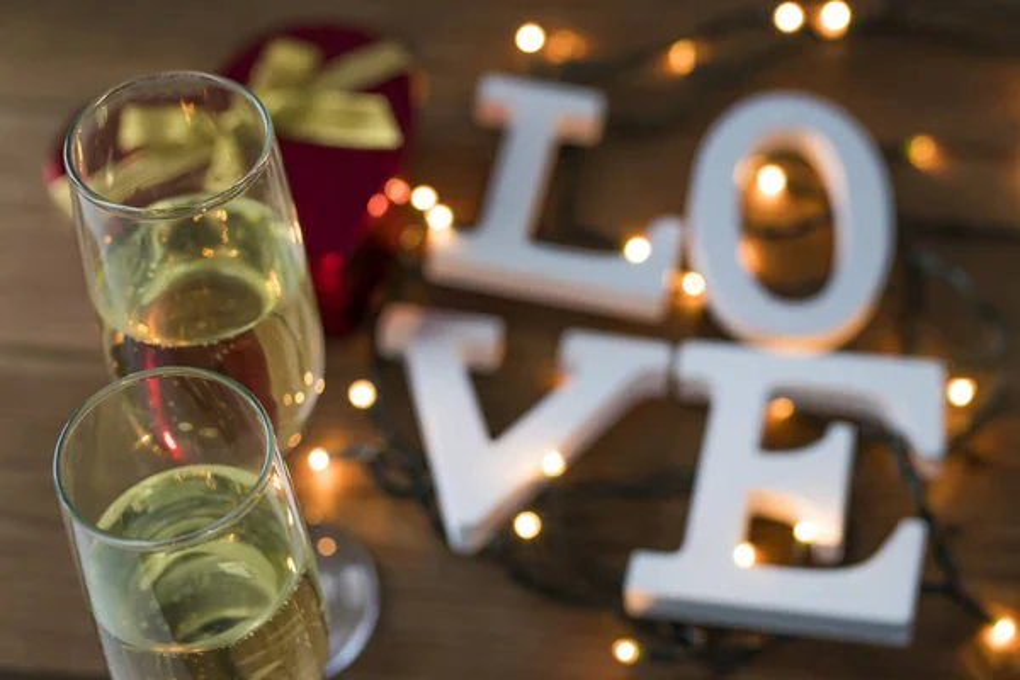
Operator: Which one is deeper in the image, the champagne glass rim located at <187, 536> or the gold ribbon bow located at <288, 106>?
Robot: the gold ribbon bow
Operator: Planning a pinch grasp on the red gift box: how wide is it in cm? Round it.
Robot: around 12 cm
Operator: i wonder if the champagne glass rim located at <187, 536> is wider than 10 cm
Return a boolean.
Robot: false
